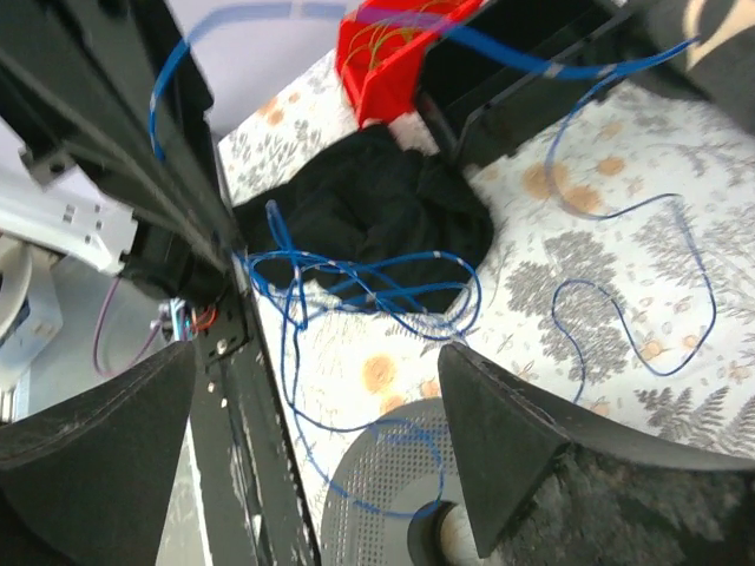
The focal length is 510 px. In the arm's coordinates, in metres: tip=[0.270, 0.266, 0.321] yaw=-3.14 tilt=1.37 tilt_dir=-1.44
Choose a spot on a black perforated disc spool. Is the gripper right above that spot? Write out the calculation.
Black perforated disc spool: at (389, 471)
Where the gripper would land: (548, 467)
Error right in the picture: about -0.100 m
Error up in the picture: about -0.002 m
Picture right, in the arm's axes = (cos(yaw), sin(yaw)) = (cos(-3.14), sin(-3.14)) = (-1.000, -0.002)
Picture up, in the arm's axes = (-sin(yaw), cos(yaw)) = (0.002, -1.000)
Move = error right * picture right + error up * picture up = -0.100 * (-1.000, -0.002) + (-0.002) * (0.002, -1.000) = (0.100, 0.002) m
Goal = tip + move = (0.270, 0.266) + (0.100, 0.002) = (0.370, 0.268) m
Length of the move = sqrt(0.100^2 + 0.002^2) = 0.100 m
Lined up (within 0.02 m)? 0.100 >= 0.02, so no
